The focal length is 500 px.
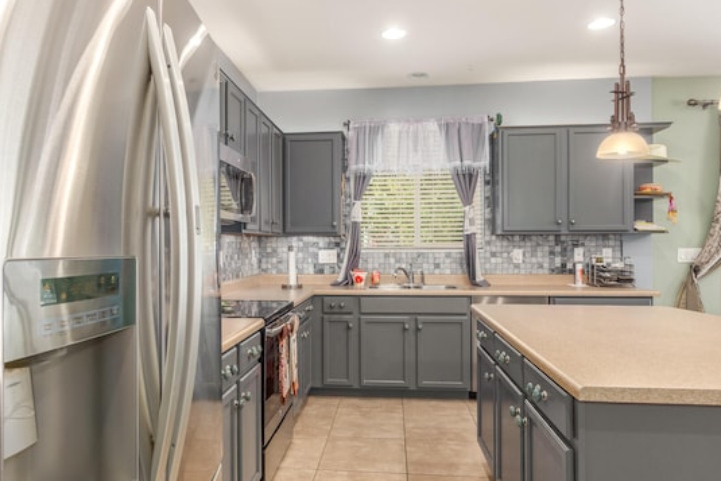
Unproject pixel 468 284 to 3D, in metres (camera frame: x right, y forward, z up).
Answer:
(1.00, 4.70, -0.41)

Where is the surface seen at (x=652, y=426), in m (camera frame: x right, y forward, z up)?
(0.77, 1.37, -0.49)

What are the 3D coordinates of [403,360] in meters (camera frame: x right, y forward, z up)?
(0.36, 4.22, -1.01)

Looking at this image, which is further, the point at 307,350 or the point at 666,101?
the point at 666,101

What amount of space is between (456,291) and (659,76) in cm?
279

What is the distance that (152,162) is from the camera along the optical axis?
0.87m

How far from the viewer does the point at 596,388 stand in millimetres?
1356

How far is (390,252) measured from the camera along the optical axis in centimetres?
486

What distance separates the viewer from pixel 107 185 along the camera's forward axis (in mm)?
753

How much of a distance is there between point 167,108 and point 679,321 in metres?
2.43

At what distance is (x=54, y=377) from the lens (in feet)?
2.41

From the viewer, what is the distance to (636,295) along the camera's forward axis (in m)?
4.12

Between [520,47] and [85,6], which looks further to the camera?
[520,47]

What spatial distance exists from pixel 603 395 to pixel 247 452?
157 cm

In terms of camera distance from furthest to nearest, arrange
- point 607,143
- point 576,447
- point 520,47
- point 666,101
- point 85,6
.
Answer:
1. point 666,101
2. point 520,47
3. point 607,143
4. point 576,447
5. point 85,6

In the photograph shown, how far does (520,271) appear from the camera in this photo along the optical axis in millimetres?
4754

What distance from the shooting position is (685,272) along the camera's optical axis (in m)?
4.76

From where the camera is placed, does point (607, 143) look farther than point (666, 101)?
No

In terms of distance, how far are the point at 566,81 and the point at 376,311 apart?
9.22 ft

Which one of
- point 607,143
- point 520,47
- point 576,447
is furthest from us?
point 520,47

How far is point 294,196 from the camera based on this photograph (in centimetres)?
462

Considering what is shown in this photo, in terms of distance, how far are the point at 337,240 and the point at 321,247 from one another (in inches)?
6.7

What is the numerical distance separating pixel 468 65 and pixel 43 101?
4.15m
